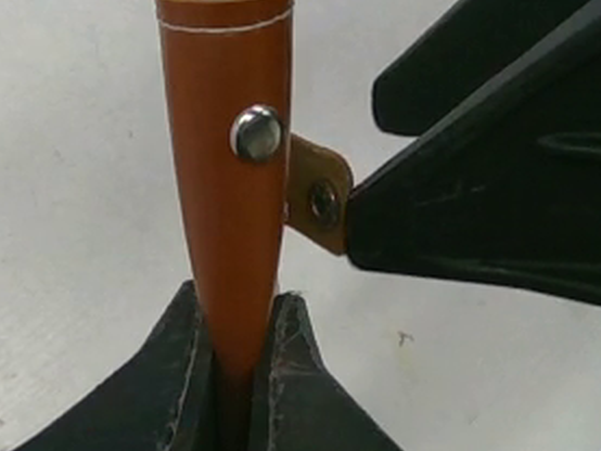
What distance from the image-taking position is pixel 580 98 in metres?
0.12

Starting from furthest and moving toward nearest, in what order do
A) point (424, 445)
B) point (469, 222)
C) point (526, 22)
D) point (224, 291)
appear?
point (424, 445) > point (526, 22) > point (469, 222) > point (224, 291)

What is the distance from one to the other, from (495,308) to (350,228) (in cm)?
31.2

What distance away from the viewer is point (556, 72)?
0.12m

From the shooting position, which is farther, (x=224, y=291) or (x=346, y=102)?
(x=346, y=102)

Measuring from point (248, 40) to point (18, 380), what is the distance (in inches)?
12.14

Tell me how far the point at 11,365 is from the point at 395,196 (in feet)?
0.92

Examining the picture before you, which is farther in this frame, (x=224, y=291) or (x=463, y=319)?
(x=463, y=319)

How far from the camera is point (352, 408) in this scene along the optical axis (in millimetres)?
93

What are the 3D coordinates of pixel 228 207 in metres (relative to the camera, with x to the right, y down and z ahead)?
(-0.009, -0.002, 0.102)

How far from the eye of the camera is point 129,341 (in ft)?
1.26

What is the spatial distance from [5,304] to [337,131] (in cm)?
18.5

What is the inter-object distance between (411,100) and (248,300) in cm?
10.4

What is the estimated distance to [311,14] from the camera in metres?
0.46

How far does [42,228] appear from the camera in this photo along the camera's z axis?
38.9 cm

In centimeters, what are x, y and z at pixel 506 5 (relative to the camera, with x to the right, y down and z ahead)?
(4.5, -4.9, 18.9)

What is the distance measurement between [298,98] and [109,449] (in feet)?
1.23

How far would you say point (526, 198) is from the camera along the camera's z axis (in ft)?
0.42

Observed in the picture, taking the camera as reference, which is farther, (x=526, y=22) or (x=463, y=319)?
(x=463, y=319)

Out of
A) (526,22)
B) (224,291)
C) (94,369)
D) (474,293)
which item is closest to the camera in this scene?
(224,291)

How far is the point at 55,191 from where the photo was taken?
1.297 feet

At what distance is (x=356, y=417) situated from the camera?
90 millimetres

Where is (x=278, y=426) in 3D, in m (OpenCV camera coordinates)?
(-0.002, 0.020, 0.086)
